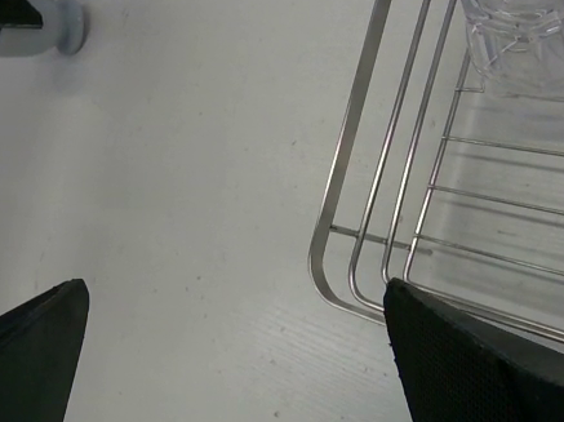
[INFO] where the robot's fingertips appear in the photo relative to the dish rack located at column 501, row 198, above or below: below
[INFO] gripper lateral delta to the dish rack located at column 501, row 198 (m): 0.154 to the right
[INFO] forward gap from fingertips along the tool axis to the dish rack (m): 0.113
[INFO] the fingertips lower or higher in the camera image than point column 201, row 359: higher
